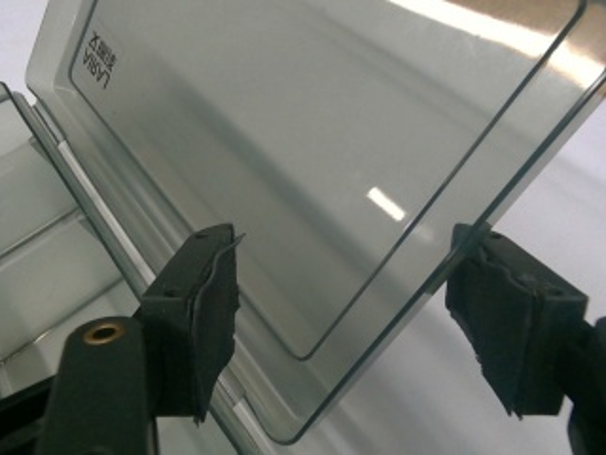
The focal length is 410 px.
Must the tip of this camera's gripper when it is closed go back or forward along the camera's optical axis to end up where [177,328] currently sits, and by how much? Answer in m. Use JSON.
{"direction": "back", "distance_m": 0.044}

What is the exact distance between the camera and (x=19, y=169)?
0.539ft

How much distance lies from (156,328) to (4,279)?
0.328 feet

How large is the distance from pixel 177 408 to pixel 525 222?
15.4 centimetres

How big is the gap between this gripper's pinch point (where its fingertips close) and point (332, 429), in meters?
0.067

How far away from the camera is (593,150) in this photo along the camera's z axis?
0.182m

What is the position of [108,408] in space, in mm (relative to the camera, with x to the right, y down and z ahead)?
(-24, 23, 52)

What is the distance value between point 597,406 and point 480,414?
0.085 metres

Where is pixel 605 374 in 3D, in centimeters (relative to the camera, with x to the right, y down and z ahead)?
(4.4, 2.1, 5.9)

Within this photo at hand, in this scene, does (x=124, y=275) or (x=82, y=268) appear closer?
(x=124, y=275)

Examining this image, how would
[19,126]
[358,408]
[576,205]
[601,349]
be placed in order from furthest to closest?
[19,126]
[576,205]
[358,408]
[601,349]

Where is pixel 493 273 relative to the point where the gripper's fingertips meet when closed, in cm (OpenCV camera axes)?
(2.8, 0.3, -3.1)

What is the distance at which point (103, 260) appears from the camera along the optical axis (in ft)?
0.522

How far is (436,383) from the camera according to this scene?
142 millimetres

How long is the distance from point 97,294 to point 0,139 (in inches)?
3.62

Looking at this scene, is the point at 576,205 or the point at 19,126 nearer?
the point at 576,205

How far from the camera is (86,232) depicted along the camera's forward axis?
145 millimetres

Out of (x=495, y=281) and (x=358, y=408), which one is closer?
(x=495, y=281)

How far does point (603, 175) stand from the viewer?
0.176 m

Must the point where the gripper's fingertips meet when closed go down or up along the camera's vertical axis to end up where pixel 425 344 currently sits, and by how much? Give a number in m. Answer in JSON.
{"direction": "down", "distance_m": 0.036}

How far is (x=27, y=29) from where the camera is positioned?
279 mm

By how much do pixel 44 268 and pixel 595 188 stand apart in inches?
8.59

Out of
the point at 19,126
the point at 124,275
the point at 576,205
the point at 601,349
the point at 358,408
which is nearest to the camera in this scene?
the point at 601,349

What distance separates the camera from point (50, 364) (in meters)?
0.157

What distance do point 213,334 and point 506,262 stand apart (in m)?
0.060

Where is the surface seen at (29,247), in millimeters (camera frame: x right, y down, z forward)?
(-90, 7, 135)

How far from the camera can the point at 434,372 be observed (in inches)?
5.67
